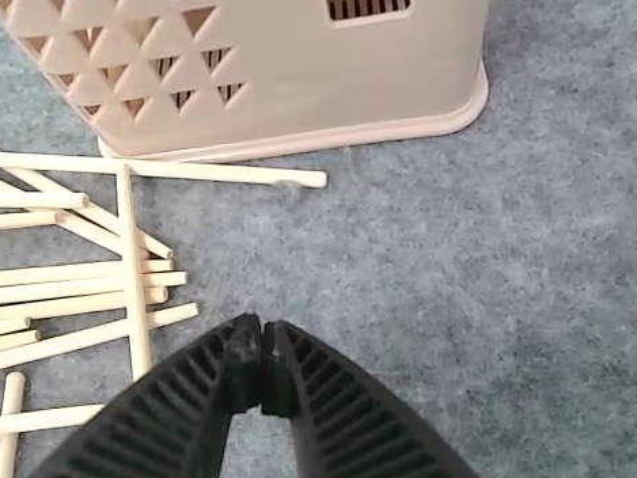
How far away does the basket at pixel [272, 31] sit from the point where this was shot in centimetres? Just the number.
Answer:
17.1
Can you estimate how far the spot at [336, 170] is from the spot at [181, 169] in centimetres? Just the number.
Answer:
5.5
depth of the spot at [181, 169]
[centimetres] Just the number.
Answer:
21.8
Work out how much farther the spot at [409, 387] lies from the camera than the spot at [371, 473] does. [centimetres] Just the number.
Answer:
9.1
